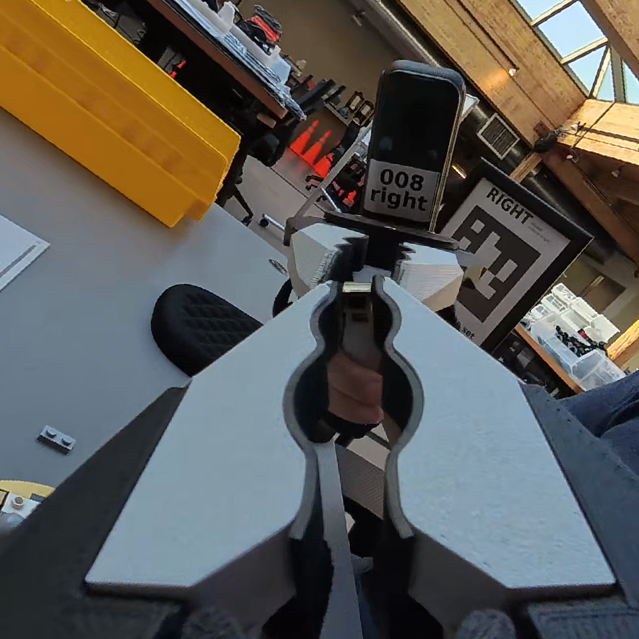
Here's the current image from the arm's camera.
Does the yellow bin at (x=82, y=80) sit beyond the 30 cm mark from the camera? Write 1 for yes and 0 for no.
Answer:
1
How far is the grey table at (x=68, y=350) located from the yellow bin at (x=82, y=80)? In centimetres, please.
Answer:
32.6 cm
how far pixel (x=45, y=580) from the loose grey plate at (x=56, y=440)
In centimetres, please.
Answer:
23.0 cm
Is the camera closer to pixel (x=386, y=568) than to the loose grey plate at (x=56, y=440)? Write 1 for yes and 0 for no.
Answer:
0
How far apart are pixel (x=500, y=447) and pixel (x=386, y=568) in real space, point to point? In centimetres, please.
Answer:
33.2 cm
